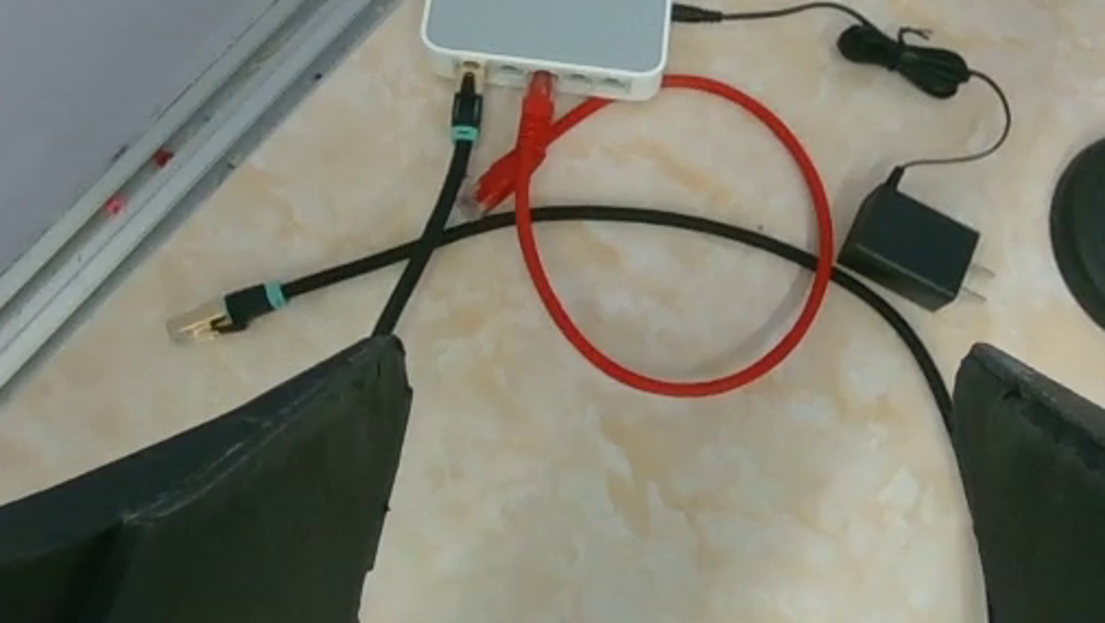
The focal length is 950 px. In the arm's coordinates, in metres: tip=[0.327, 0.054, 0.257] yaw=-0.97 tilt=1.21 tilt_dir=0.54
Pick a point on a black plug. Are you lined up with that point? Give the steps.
Black plug: at (909, 250)
Going straight down, the gripper lands at: (569, 492)
Offset right in the image ≈ 0.136 m
Offset up in the image ≈ 0.099 m
Image right, in the arm's axes = (cos(yaw), sin(yaw)) = (cos(-0.97), sin(-0.97)) = (0.565, -0.825)
Image up, in the arm's axes = (-sin(yaw), cos(yaw)) = (0.825, 0.565)
Move = offset right * image right + offset up * image up = 0.136 * (0.565, -0.825) + 0.099 * (0.825, 0.565) = (0.159, -0.056) m
New position = tip + move = (0.327, 0.054) + (0.159, -0.056) = (0.486, -0.002) m
Length of the move = sqrt(0.159^2 + (-0.056)^2) = 0.169 m
Lined up (within 0.02 m)? 0.169 >= 0.02, so no
